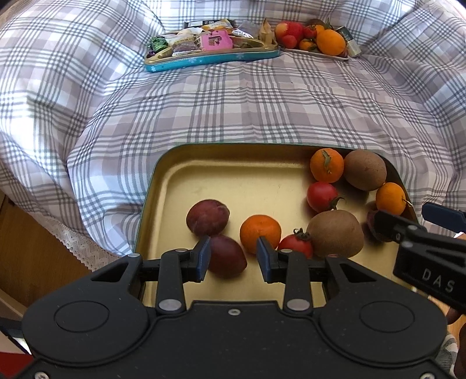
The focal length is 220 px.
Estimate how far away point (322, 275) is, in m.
0.091
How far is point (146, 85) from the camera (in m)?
0.368
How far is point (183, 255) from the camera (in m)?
0.102
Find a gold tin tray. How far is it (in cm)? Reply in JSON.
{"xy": [227, 181], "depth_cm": 25.8}
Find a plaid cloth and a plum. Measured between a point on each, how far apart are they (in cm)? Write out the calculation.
Plaid cloth: at (247, 102), depth ~ 31.8 cm
Plum: at (229, 256), depth ~ 18.2 cm
Gap across the image ~ 19.6 cm
Depth gap = 31.8 - 18.2 = 13.6 cm
Total distance = sqrt(gap across the image**2 + depth gap**2) = sqrt(19.6**2 + 13.6**2) = 23.9 cm
